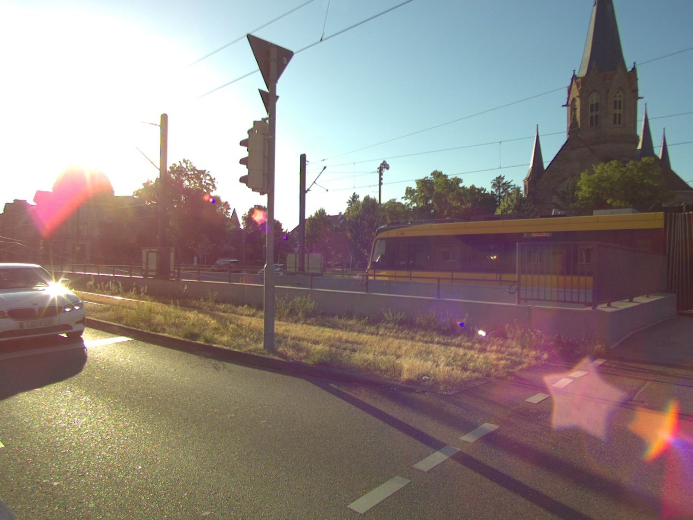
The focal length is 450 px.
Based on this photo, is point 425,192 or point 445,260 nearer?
point 445,260

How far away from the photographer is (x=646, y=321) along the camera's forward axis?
9.68 metres

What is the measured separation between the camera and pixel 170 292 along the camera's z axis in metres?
17.5

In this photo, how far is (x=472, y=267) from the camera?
1981 centimetres

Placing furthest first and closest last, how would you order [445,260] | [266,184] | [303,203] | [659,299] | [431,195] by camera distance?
[431,195]
[303,203]
[445,260]
[659,299]
[266,184]

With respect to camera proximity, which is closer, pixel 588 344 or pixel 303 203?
pixel 588 344

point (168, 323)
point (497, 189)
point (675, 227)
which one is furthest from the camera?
point (497, 189)

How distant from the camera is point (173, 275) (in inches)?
681

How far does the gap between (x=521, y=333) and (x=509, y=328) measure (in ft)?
1.03

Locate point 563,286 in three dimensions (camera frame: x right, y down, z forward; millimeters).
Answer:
(7873, 939, 16752)

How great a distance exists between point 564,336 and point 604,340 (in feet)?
1.96

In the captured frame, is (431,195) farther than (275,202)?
Yes

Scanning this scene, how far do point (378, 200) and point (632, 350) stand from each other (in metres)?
42.6

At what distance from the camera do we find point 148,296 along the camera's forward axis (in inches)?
716

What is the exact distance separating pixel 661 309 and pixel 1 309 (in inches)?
547

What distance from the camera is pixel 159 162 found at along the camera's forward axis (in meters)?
18.3

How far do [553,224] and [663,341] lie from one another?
9706 mm

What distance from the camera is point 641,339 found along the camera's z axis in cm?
816

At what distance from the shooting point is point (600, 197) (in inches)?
2221

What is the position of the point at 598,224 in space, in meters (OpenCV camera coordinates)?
(8.78, -1.19, 16.08)

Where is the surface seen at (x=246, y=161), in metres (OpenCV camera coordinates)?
(-1.44, -1.38, 6.48)

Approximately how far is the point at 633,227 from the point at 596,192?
4541 cm

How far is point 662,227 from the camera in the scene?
48.7ft
